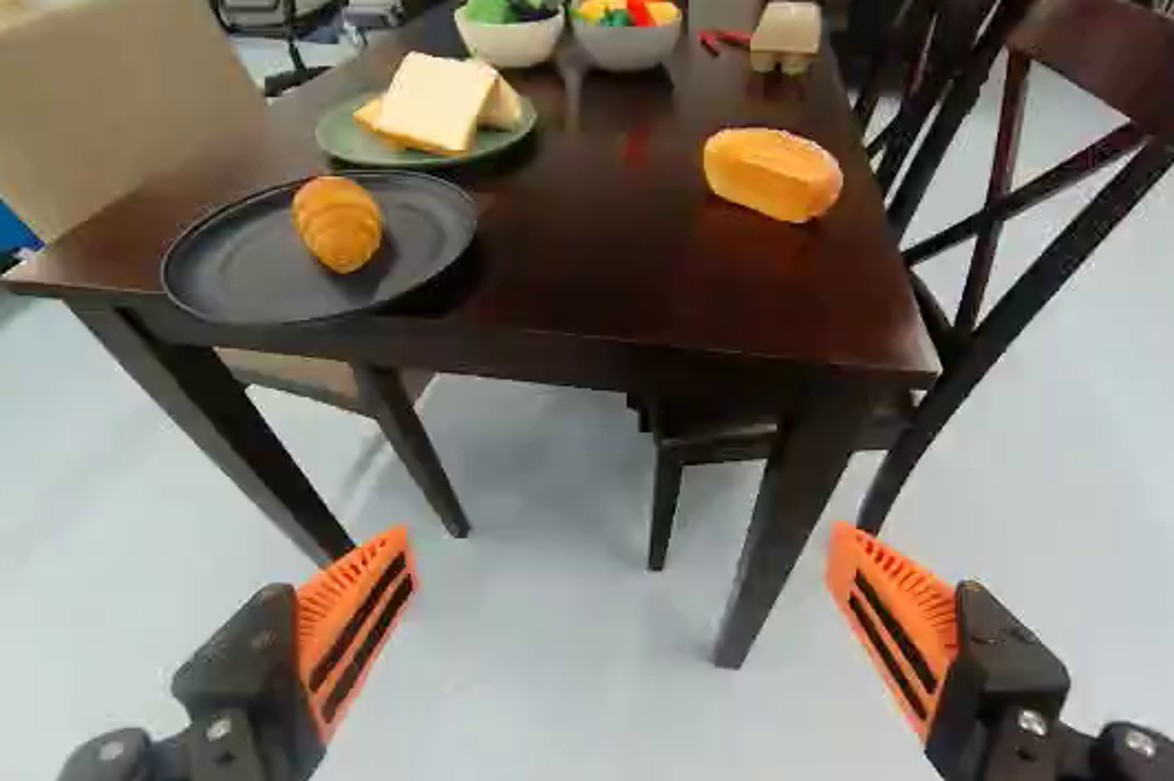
The dark table near (601,250) lies at a distance from the black plate near (427,250) of about 151mm.
The green plate near (440,157) lies at a distance from the beige carton near (784,38) of about 538mm.
The orange loaf near (775,175) lies at a distance from the croissant near (338,221) of about 375mm.
The camera sees the green plate near (440,157) at a depth of 574mm.
